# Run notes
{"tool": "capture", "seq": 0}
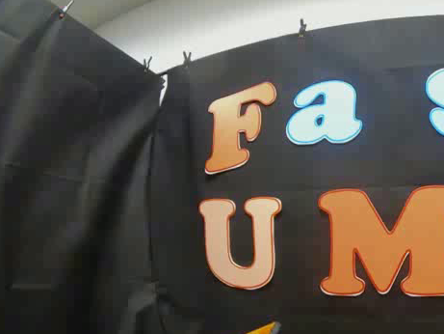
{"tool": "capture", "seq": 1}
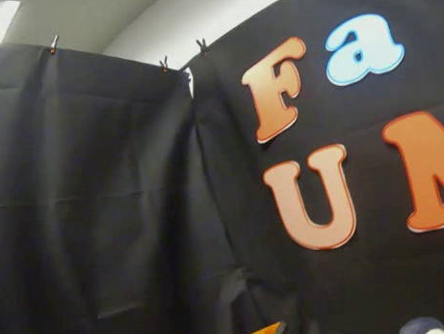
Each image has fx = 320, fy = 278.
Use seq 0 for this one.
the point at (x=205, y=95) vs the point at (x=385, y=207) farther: point at (x=205, y=95)
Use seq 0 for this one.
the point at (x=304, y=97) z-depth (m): 0.98
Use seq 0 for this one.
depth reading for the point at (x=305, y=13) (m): 1.23
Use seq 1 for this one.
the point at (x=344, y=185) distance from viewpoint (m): 0.82
